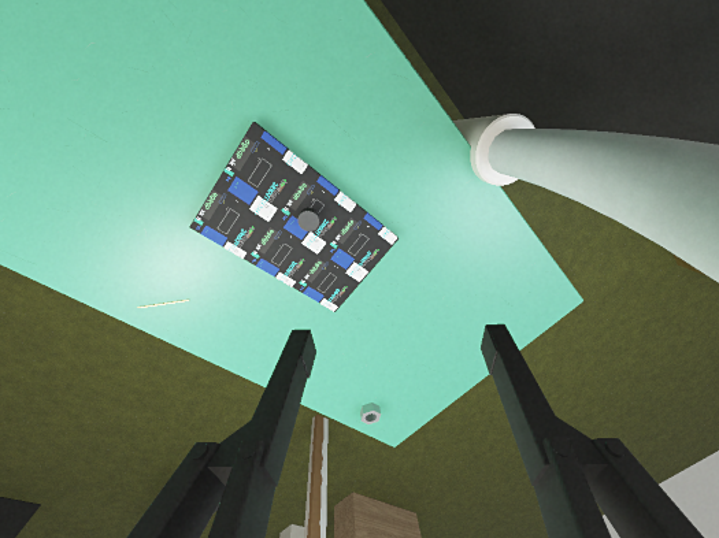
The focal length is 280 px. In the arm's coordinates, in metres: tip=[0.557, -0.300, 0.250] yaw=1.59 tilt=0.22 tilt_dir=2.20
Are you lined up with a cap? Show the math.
Cap: at (308, 219)
Going straight down, the gripper lands at: (354, 203)
Error right in the picture ≈ -0.063 m
Error up in the picture ≈ -0.011 m
Picture right, in the arm's axes = (cos(yaw), sin(yaw)) = (cos(1.59), sin(1.59)) = (-0.019, 1.000)
Picture up, in the arm's axes = (-sin(yaw), cos(yaw)) = (-1.000, -0.019)
Move = error right · picture right + error up · picture up = -0.063 · (-0.019, 1.000) + (-0.011) · (-1.000, -0.019) = (0.012, -0.063) m
New position = tip + move = (0.557, -0.300) + (0.012, -0.063) = (0.569, -0.363) m
Distance to move = √(0.012² + (-0.063)²) = 0.064 m
Lined up (within 0.02 m)? 0.064 ≥ 0.02, so no
